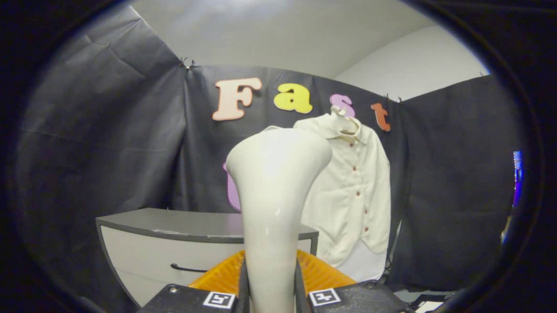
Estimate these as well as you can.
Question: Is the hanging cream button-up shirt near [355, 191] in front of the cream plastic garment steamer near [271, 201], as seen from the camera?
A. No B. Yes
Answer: A

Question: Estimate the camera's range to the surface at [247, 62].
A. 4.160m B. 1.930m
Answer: B

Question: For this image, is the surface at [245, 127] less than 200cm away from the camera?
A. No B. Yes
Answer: B

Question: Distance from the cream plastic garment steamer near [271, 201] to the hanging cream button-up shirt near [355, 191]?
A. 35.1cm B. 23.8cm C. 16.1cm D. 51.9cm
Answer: D

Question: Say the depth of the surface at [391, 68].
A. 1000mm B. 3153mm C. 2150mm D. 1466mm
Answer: D

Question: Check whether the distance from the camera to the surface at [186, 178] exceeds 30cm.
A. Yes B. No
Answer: A

